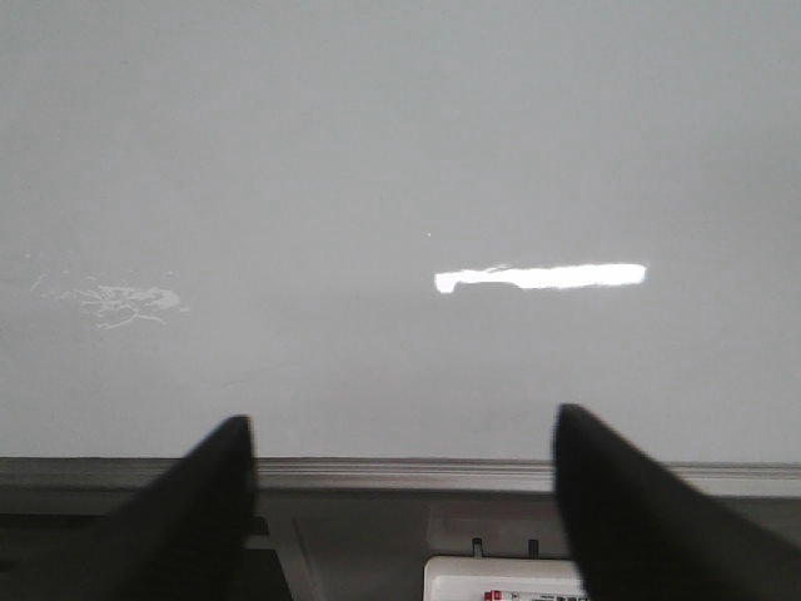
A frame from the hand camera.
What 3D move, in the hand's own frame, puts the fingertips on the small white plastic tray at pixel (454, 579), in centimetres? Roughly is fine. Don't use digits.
right by four centimetres, down by twenty-eight centimetres, forward by twenty-four centimetres
